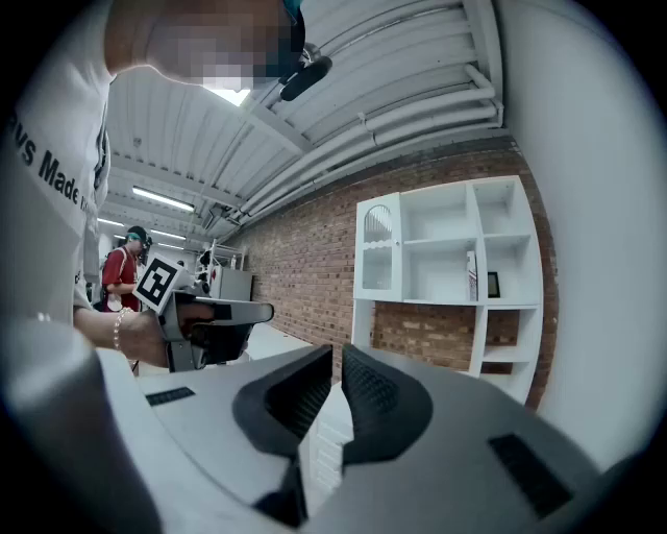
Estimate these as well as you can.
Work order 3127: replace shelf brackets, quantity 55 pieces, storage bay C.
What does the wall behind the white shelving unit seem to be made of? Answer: Brick
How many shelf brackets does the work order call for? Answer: 55 pieces
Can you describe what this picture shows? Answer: A wide-angle view past black gripper fingers shows a person in a white shirt holding a device with a black-and-white square marker, with a white shelving unit, a person in red and a pipe-lined ceiling beyond.
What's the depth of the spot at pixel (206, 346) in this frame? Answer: 0.19 metres
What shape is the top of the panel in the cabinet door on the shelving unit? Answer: The top of the panel is arched.
